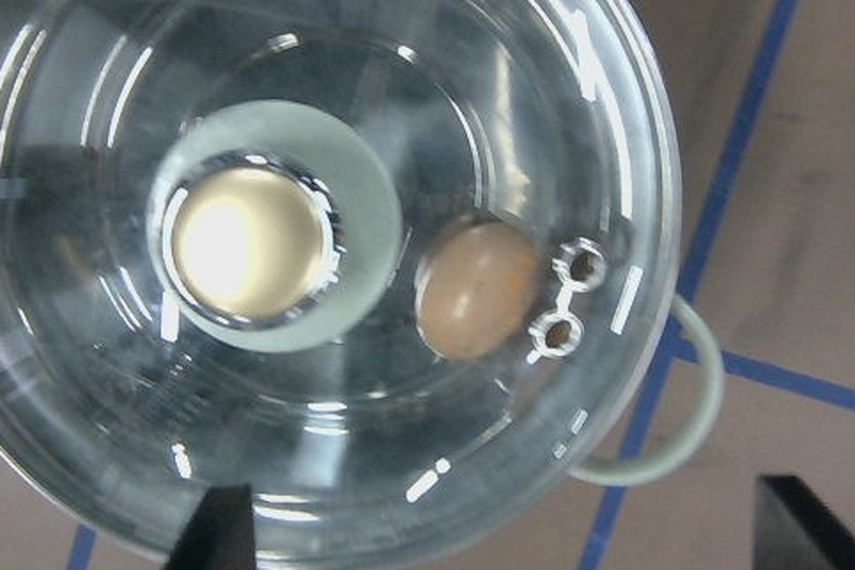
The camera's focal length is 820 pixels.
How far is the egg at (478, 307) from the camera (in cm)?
32.1
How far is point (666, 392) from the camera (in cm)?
39.5
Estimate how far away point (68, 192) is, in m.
0.298
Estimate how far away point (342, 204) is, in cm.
21.2
